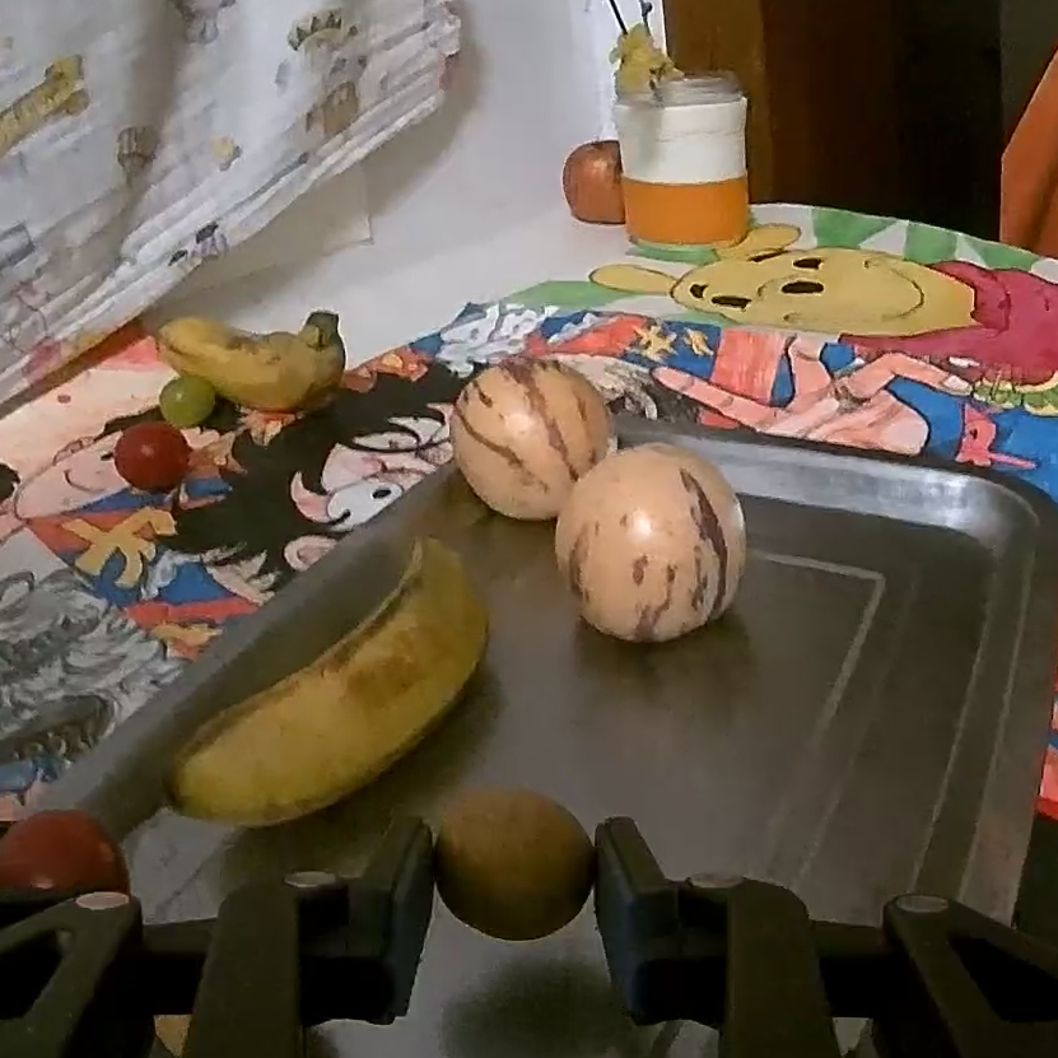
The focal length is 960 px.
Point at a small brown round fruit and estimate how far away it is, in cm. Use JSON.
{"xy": [512, 848], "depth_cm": 12.8}
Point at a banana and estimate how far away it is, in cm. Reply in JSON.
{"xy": [321, 733], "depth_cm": 20.2}
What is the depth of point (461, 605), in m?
0.239
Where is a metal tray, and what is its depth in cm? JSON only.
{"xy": [844, 739], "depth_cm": 20.9}
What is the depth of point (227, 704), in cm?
24.0
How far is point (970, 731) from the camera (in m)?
0.197
